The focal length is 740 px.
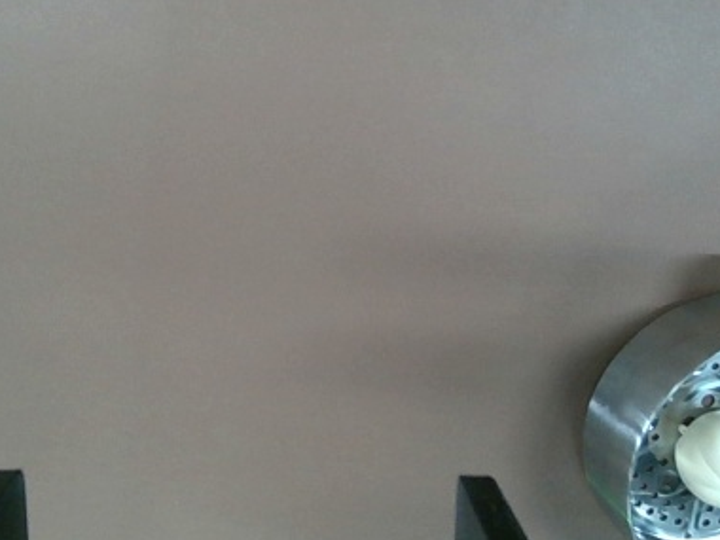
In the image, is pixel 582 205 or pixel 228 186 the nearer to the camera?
pixel 228 186

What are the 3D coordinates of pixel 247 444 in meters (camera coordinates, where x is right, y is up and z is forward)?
(-0.090, -0.137, 0.582)

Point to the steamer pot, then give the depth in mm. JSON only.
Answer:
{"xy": [639, 410], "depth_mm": 547}

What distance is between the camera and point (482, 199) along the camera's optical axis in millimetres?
557

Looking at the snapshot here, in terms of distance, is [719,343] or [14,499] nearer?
[14,499]

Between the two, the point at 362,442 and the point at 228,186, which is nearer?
the point at 228,186

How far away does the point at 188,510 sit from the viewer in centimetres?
59.0

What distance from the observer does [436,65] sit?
1.723 feet

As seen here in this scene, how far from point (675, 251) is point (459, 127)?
200 mm

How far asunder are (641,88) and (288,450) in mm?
385

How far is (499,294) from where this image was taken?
57.9 centimetres

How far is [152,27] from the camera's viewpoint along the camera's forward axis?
1.603 ft

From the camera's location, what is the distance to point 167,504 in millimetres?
586

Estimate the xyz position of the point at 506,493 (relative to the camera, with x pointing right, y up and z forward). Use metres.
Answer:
(0.120, -0.183, 0.627)

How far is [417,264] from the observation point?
0.563 meters

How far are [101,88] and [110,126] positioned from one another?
0.027m

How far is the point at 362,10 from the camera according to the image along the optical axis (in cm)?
50.7

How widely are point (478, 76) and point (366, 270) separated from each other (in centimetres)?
16.3
